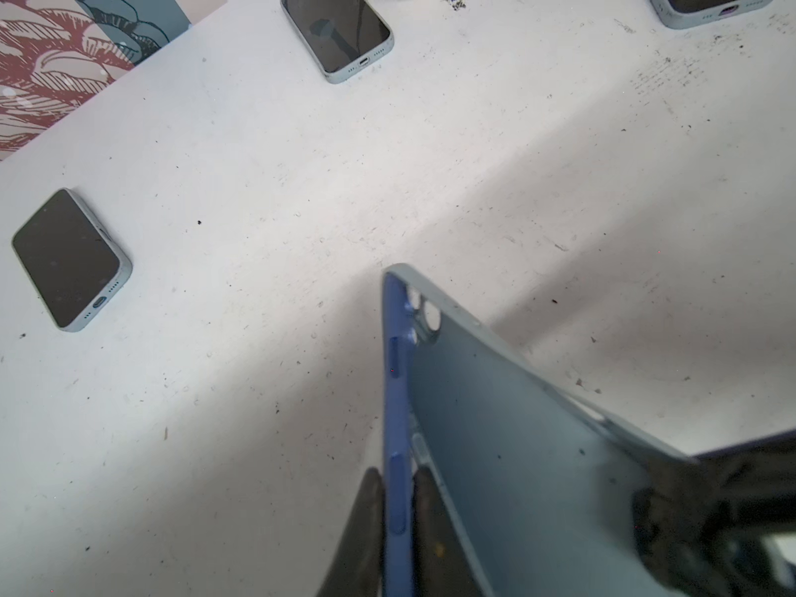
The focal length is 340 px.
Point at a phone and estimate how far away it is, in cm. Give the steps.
Location: (77, 266)
Edge pixels: (35, 287), (106, 231)
Span in pixels = sqrt((106 - 35)^2 + (287 - 231)^2) = 90 px
Physical span ≈ 7.8 cm
Distance = focal length * physical span / span in pixels = 340 * 7.8 / 90 = 29.5 cm
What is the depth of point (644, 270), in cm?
20.3
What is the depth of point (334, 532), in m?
0.19
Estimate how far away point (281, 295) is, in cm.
25.5
